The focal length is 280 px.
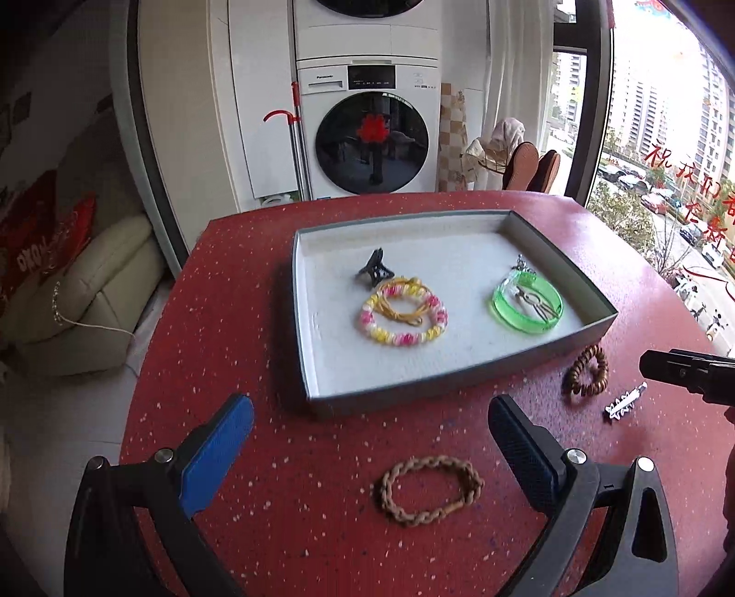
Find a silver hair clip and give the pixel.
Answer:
(625, 402)

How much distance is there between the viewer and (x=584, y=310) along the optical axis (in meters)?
0.247

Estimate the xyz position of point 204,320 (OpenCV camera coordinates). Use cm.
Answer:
(-17.7, 0.6, 26.5)

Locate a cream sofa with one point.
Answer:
(78, 294)

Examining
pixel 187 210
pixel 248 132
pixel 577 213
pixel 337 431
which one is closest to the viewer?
pixel 337 431

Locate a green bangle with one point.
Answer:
[527, 306]

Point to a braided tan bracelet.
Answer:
(430, 489)

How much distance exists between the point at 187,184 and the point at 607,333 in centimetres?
115.7

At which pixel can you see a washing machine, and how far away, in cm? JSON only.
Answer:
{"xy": [372, 124], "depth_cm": 100.7}

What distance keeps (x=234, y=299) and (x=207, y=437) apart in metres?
0.238

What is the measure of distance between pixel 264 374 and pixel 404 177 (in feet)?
4.049

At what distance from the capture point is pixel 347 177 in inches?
46.03

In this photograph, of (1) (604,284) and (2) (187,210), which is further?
(2) (187,210)

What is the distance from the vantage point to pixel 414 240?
1.126 feet

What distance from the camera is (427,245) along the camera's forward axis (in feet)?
1.096

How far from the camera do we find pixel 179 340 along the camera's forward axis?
0.806 feet

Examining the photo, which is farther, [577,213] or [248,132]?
[248,132]

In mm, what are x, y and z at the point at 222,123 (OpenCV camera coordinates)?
(-489, -627, 681)

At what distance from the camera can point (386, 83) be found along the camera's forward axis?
2.899ft

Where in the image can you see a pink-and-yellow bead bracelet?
(403,317)

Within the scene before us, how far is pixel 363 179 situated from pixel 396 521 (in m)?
1.288

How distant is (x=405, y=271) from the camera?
0.979ft

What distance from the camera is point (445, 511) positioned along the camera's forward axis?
136mm
